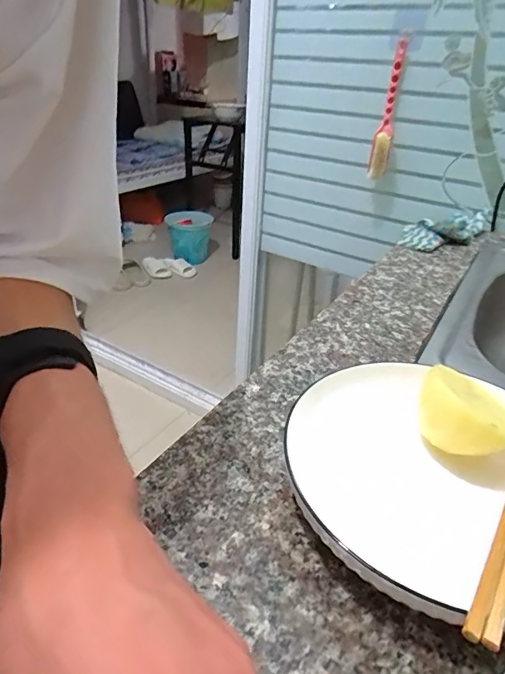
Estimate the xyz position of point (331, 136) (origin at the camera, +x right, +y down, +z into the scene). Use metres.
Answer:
(0.152, -0.388, 0.855)

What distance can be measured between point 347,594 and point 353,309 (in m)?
0.308

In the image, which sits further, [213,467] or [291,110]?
[291,110]

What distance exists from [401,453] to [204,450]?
0.139m

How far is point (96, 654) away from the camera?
0.127 meters

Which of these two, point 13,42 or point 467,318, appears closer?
point 13,42

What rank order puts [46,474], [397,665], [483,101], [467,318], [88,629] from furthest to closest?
1. [483,101]
2. [467,318]
3. [397,665]
4. [46,474]
5. [88,629]

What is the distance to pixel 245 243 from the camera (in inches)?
42.02

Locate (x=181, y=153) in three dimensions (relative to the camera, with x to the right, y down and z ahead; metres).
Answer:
(-0.392, -1.014, 2.429)

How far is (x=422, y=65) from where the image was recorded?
29.09 inches

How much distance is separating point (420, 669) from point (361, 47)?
90.4 cm

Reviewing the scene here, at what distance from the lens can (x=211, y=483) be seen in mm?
281

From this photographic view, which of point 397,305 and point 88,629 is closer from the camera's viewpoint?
point 88,629

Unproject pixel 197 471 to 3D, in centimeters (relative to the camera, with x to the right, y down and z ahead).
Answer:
(-3.6, 8.7, 28.9)

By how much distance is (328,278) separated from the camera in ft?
5.556

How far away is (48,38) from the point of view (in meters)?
0.219

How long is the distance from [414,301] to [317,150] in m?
0.502

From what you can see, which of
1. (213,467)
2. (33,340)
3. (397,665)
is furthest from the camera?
(213,467)

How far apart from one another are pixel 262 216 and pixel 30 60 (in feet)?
2.689

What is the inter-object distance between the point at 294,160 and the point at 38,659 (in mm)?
930

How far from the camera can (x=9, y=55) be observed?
0.208 m

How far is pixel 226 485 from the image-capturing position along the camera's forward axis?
0.281 meters

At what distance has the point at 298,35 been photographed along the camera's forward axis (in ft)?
2.999
